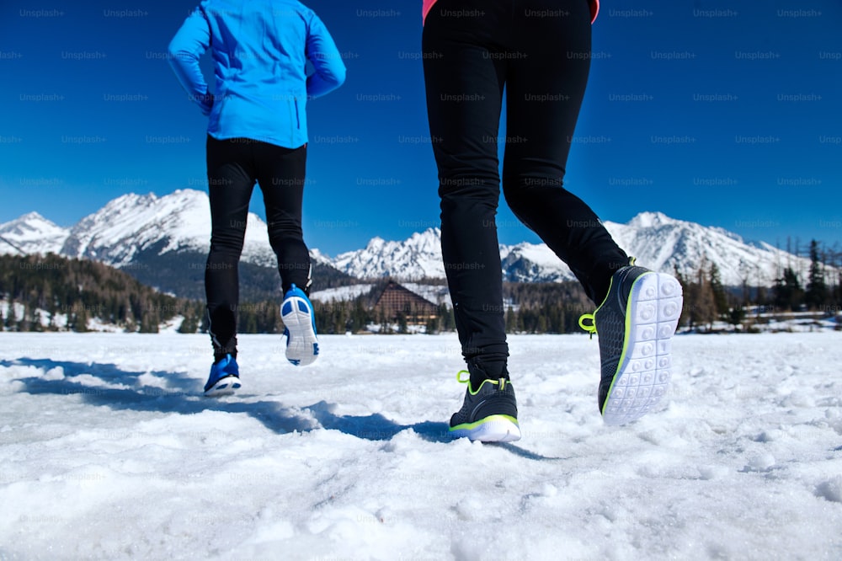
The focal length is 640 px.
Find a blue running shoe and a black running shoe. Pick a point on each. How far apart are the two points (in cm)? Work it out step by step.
Blue running shoe: at (299, 328), depth ≈ 192.8 cm
Black running shoe: at (635, 341), depth ≈ 120.2 cm
Difference across the image ≈ 77.0 cm
Depth difference = 192.8 - 120.2 = 72.6 cm
Distance = sqrt(difference across the image^2 + depth difference^2) = sqrt(77.0^2 + 72.6^2) = 105.8 cm
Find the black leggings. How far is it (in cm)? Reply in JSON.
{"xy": [233, 218], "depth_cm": 219.5}
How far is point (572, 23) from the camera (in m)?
1.450
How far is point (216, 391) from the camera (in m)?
2.090
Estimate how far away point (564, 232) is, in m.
1.346
